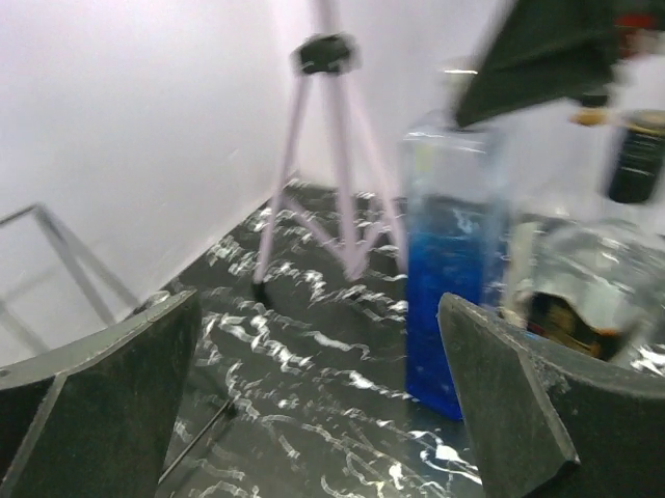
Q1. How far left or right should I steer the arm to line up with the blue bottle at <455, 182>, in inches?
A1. Estimate: 3.2 inches to the right.

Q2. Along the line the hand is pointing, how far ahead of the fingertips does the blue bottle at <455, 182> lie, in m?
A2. Approx. 0.112 meters.

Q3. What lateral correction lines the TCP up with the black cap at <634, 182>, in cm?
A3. About 17.2 centimeters to the right, I think.

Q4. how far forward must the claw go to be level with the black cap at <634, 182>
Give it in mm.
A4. About 90 millimeters, forward only.

